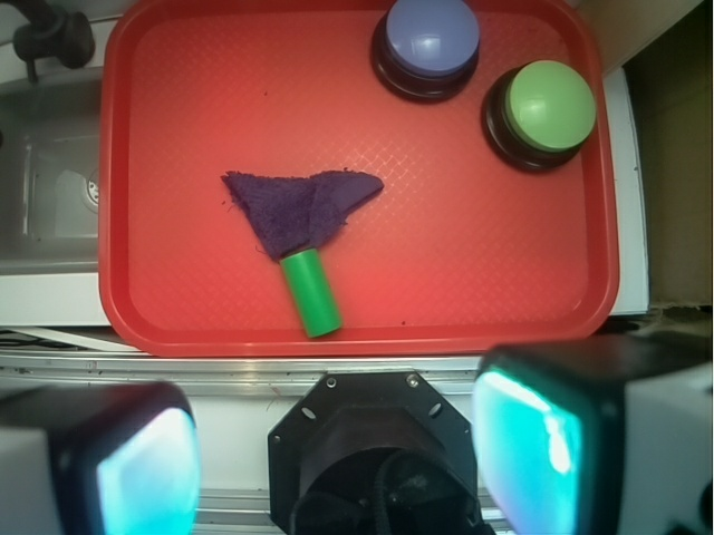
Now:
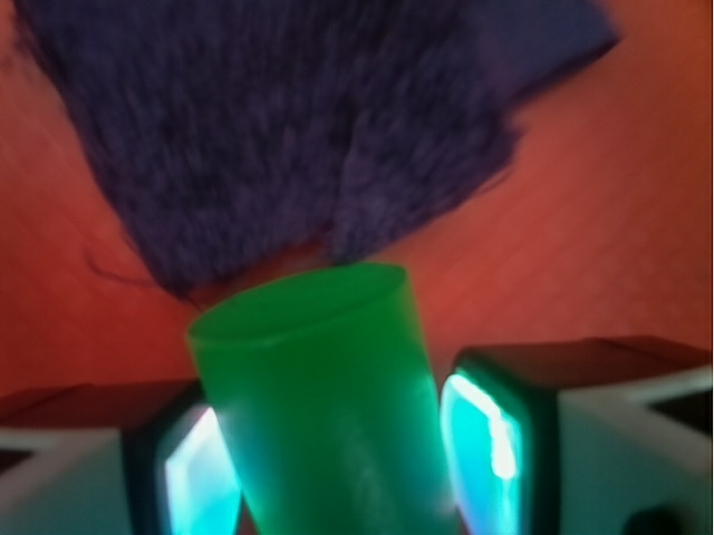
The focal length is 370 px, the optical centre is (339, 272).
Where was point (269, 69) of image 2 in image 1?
[293, 208]
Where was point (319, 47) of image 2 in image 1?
[303, 203]
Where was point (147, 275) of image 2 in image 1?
[264, 256]
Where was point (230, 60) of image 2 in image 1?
[285, 206]
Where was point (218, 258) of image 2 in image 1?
[283, 248]
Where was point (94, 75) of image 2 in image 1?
[256, 210]
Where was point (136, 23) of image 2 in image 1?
[266, 199]
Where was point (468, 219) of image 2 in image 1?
[348, 237]
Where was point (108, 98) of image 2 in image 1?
[260, 215]
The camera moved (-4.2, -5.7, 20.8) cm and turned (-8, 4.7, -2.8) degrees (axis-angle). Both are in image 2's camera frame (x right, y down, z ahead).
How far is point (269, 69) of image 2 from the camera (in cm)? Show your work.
In image 1: (293, 208)
Lens distortion: small
Without the rotation = (293, 208) rotated by (8, -4.7, 2.8) degrees = (264, 149)
Shift in y = 149 − 69 = 80 px
Pixels from centre = 149 − 272 = -123 px
Depth = (focal length × move down − pixels from centre × move ahead) ÷ shift = (370 × (-5.7) − (-123) × 20.8) ÷ 80 = (-2109 − (-2558.4)) ÷ 80 = 449.4 ÷ 80 = 5.6 cm
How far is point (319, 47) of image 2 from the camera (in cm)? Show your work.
In image 1: (303, 203)
Lens distortion: too large to triangulate
Depth by eye ≈ 5.4 cm
